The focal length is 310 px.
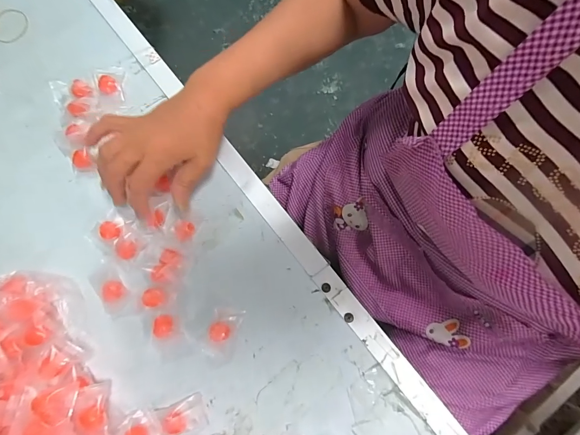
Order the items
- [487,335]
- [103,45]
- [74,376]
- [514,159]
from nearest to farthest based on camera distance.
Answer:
1. [514,159]
2. [74,376]
3. [487,335]
4. [103,45]

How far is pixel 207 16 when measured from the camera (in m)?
1.19

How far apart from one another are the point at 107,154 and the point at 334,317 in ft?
0.91

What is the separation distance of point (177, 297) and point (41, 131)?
0.866ft

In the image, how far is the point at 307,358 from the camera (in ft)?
1.07

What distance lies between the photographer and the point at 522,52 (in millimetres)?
177

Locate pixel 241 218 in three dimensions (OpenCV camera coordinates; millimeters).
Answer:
(-56, 2, 355)

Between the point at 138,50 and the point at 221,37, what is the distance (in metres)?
0.90

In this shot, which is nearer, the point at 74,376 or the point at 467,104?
the point at 467,104

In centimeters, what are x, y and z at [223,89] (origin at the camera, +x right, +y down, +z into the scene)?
(-6.5, -12.6, 30.9)

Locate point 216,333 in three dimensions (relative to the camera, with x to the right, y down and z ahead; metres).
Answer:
(-0.076, 0.120, 0.324)

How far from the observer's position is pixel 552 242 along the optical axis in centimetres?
21.0

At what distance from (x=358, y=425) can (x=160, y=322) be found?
0.23m

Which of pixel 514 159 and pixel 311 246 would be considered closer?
pixel 514 159

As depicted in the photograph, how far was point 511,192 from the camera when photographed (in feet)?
0.71

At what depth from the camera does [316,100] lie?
1.08 m

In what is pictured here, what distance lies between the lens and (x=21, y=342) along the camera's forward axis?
31.2cm

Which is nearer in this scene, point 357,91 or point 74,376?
point 74,376

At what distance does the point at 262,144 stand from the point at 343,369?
84.0cm

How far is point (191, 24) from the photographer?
1.20 m

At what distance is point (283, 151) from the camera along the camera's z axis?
105.2 centimetres

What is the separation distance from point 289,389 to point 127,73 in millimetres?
414

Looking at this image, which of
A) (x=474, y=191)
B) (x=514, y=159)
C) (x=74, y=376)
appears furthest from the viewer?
(x=74, y=376)
